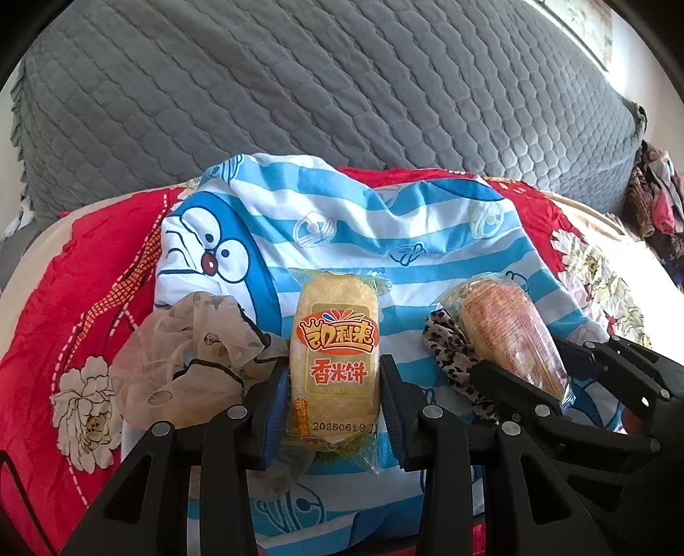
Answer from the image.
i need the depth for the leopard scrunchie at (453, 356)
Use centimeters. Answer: 14.9 centimeters
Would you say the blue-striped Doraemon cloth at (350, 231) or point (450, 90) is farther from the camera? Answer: Point (450, 90)
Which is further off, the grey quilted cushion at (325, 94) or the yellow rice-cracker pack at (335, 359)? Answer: The grey quilted cushion
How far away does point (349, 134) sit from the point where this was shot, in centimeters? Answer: 37.7 centimeters
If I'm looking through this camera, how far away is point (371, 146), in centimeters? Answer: 39.6 centimeters
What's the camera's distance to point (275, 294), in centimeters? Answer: 20.3 centimeters
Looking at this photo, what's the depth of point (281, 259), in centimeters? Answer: 20.3 centimeters
